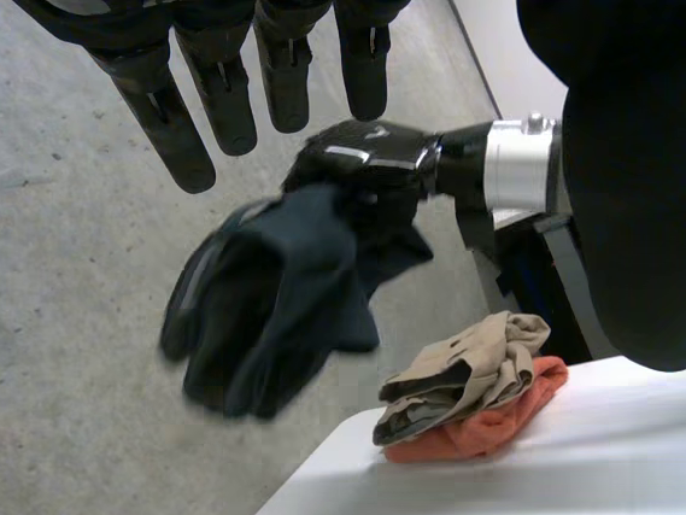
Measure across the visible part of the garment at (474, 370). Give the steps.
Real size ≈ 26.1 cm
Endpoints: (384, 415), (549, 334)
Size in the image = √((549 - 384)² + (415 - 334)²) = 184 px
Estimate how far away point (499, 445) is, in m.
0.588
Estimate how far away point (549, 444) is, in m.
0.547
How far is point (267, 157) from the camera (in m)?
0.993
